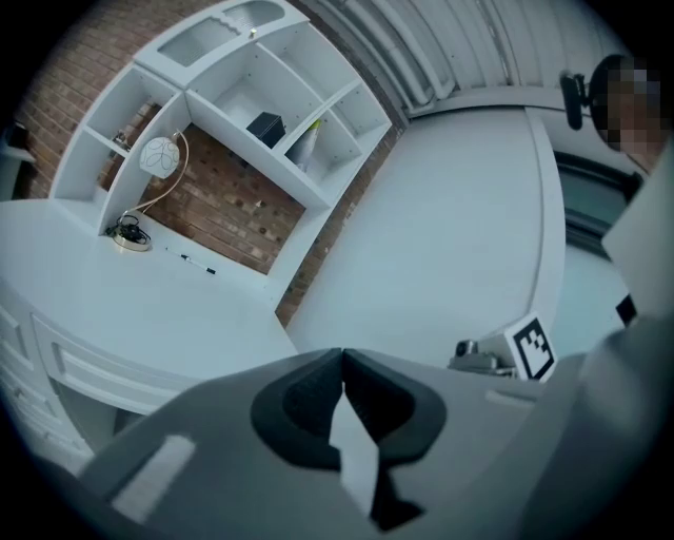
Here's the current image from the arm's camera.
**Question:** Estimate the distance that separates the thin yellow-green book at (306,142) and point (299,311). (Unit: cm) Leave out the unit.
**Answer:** 94

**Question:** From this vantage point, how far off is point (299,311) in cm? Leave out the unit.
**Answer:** 102

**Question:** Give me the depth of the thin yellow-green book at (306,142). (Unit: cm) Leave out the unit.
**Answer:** 54

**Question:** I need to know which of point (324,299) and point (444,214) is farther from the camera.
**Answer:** point (324,299)

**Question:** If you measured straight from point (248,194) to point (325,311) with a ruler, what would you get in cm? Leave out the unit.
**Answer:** 74

